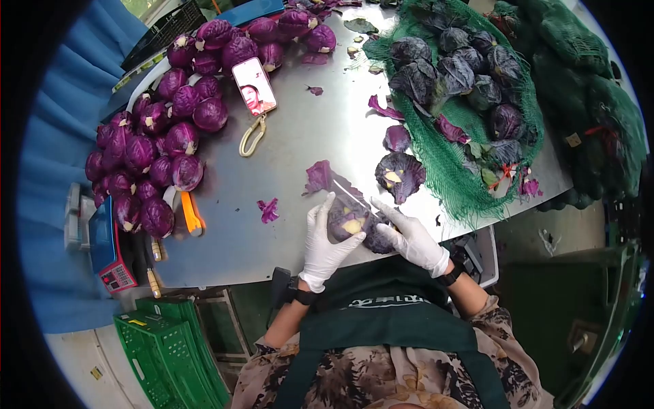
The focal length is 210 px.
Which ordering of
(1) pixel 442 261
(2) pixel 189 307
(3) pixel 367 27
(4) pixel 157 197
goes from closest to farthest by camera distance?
(1) pixel 442 261
(4) pixel 157 197
(3) pixel 367 27
(2) pixel 189 307

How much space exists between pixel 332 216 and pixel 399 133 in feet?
0.86

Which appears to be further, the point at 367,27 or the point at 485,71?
the point at 367,27

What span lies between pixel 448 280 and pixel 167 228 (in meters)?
0.62

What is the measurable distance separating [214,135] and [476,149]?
70.0cm

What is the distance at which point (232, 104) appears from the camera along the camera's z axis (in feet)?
1.70

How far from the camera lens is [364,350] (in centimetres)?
19.8

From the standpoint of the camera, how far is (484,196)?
1.315ft

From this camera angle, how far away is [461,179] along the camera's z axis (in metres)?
0.41

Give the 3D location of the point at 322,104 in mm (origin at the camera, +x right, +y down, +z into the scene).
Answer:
(-38, -259, 489)

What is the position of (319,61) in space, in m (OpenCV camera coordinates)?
(-0.051, -0.423, 0.507)

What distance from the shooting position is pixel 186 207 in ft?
1.44

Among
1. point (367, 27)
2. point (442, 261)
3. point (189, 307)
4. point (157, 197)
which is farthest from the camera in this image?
point (189, 307)

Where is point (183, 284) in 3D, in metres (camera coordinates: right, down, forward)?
(-0.418, 0.214, 0.425)

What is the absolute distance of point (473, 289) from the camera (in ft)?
0.96

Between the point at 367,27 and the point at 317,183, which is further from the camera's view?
the point at 367,27

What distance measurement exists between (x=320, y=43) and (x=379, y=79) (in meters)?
0.20

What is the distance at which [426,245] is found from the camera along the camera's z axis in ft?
1.02

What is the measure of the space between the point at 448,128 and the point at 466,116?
0.262 feet

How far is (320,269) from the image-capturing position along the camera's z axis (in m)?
0.34

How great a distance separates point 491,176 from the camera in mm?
424

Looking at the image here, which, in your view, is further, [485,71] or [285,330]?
[485,71]

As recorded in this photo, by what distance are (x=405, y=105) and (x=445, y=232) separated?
1.024ft
